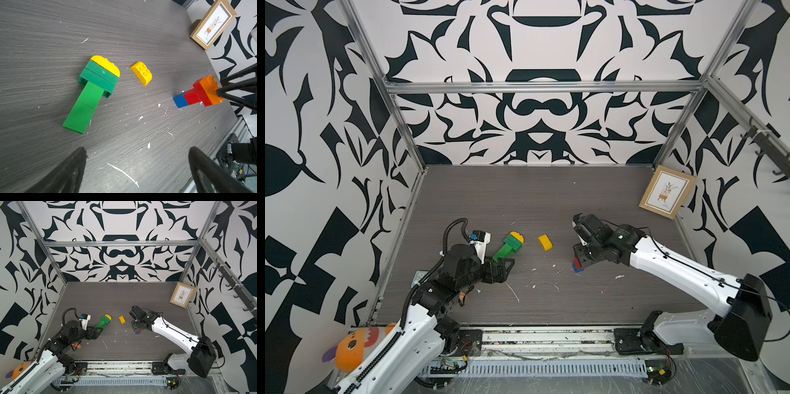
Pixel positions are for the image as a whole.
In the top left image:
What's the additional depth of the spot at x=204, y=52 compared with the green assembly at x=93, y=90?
around 15.9 in
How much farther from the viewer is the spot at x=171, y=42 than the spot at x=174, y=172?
around 7.2 in
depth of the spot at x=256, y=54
around 19.1 in
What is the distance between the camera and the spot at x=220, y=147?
around 14.8 in
